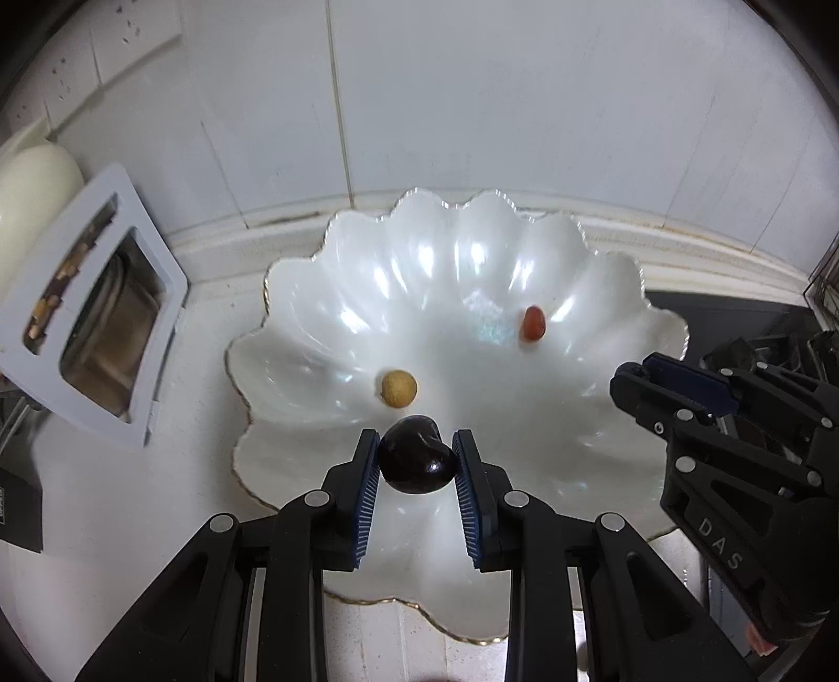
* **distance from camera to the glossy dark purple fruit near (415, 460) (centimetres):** 9.9
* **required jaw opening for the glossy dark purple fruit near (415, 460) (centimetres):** 2.3
